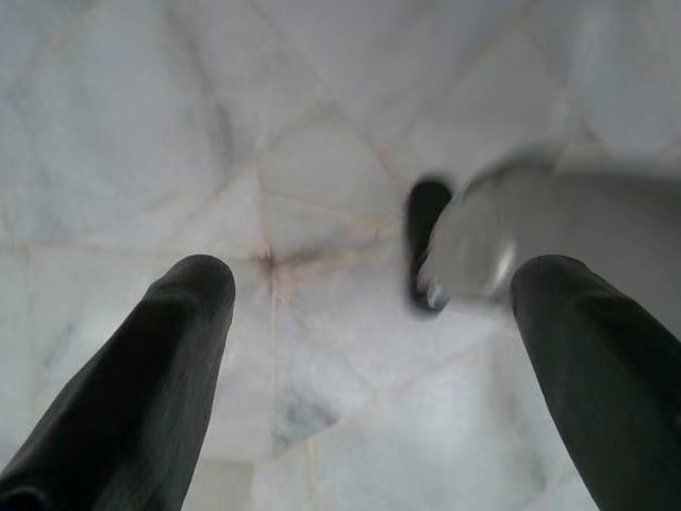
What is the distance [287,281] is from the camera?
0.596m

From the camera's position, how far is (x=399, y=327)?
0.600 metres

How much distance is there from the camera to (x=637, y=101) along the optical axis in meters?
0.570

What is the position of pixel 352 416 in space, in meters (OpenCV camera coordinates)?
(0.009, 0.234, 0.615)

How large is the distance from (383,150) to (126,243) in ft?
1.250

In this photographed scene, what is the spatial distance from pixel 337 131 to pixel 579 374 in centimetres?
53.5

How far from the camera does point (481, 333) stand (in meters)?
0.600

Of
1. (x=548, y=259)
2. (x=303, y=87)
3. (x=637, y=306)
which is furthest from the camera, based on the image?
(x=303, y=87)

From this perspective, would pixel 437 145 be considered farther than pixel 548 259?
Yes

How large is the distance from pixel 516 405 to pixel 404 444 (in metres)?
0.169

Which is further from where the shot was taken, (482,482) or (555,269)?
(482,482)

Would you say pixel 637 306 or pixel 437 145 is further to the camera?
pixel 437 145

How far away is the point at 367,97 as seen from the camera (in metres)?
0.569

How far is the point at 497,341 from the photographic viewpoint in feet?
1.971

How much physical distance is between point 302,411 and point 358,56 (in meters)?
0.494

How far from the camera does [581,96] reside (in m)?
0.569

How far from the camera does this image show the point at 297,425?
24.33 inches

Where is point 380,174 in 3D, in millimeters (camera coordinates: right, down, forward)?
(46, -107, 578)

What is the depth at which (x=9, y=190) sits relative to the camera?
1.960 feet

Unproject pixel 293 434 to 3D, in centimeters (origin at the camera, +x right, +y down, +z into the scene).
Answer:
(-7.7, 26.2, 62.0)

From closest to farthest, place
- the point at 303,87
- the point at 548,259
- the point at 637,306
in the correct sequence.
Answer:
1. the point at 637,306
2. the point at 548,259
3. the point at 303,87

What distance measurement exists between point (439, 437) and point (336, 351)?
7.68 inches

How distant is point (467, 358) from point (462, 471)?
0.171 meters
